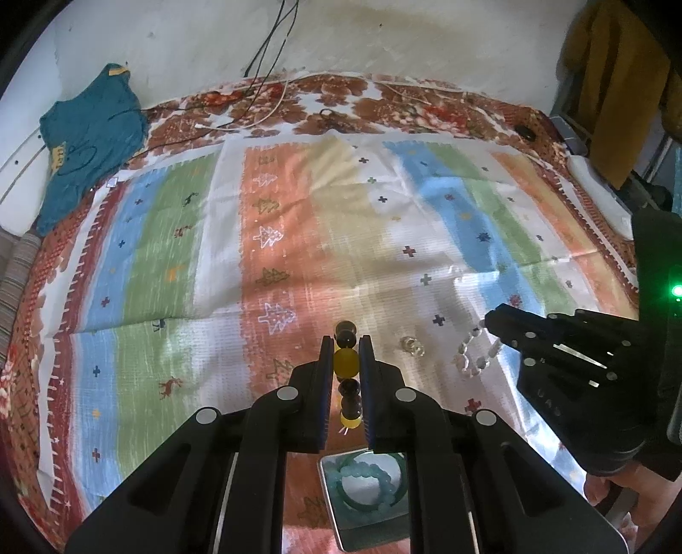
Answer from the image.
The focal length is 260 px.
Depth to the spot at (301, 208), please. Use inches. around 15.5 inches
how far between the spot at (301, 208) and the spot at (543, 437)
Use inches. around 19.0 inches
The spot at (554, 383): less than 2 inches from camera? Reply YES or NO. NO
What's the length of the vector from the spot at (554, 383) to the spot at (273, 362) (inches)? around 9.9 inches
